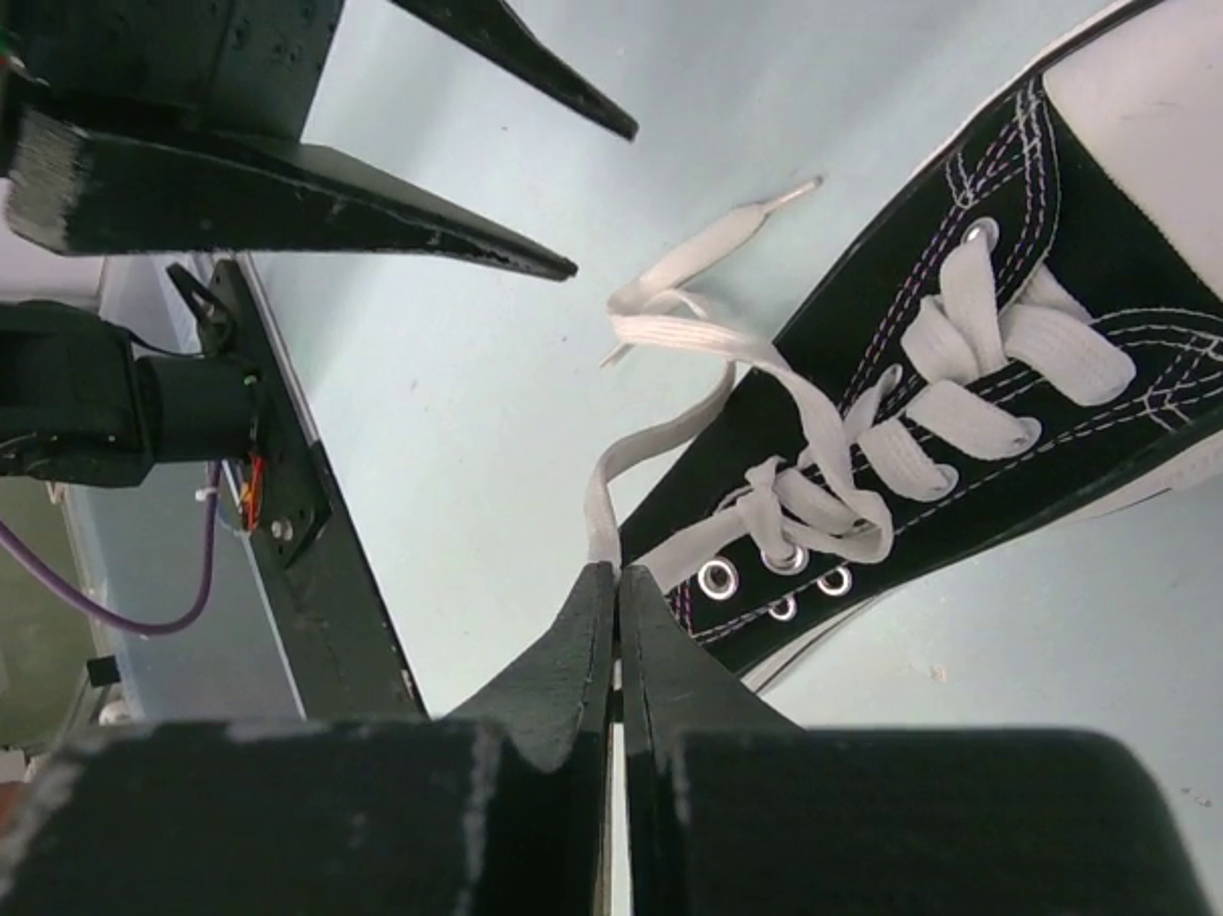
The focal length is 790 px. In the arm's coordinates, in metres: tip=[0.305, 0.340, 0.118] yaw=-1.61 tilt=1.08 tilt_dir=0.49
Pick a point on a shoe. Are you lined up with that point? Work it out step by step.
Shoe: at (1026, 354)
Going straight down, the gripper lands at: (708, 565)
Error right in the image ≈ 0.060 m
Error up in the image ≈ 0.040 m
Image right, in the arm's axes = (cos(yaw), sin(yaw)) = (cos(-1.61), sin(-1.61)) = (-0.039, -0.999)
Image up, in the arm's axes = (-sin(yaw), cos(yaw)) = (0.999, -0.039)
Move = error right * image right + error up * image up = 0.060 * (-0.039, -0.999) + 0.040 * (0.999, -0.039) = (0.038, -0.061) m
Target = tip + move = (0.305, 0.340) + (0.038, -0.061) = (0.343, 0.279) m
Distance to move = sqrt(0.038^2 + (-0.061)^2) = 0.072 m
Lined up (within 0.02 m)? 0.072 >= 0.02, so no
